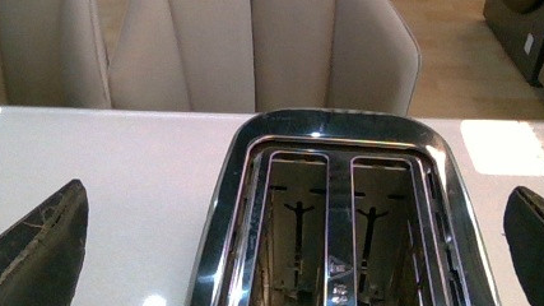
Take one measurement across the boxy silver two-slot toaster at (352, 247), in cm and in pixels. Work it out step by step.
Real span ≈ 15.3 cm
Endpoints: (200, 247), (483, 247)
Span in pixels = 483 − 200 = 283 px
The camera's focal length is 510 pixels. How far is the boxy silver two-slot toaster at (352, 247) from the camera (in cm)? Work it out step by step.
Distance from the camera = focal length × real span / span in pixels = 510 × 15.3 / 283 = 27.6 cm
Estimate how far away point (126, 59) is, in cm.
78.0
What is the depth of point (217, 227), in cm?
28.8
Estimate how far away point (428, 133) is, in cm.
35.1
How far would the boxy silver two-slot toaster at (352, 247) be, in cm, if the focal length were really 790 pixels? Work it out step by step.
Distance from the camera = focal length × real span / span in pixels = 790 × 15.3 / 283 = 42.7 cm
